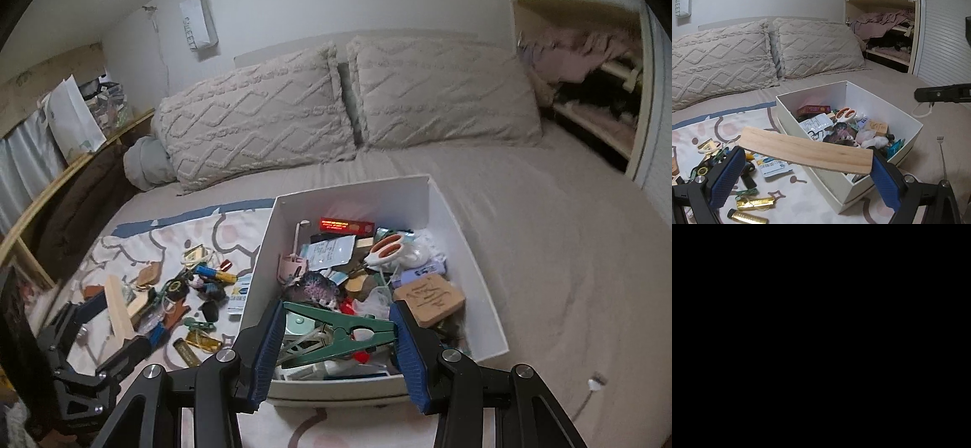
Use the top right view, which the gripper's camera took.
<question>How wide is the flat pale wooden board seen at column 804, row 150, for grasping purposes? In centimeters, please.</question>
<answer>roughly 1.9 cm</answer>
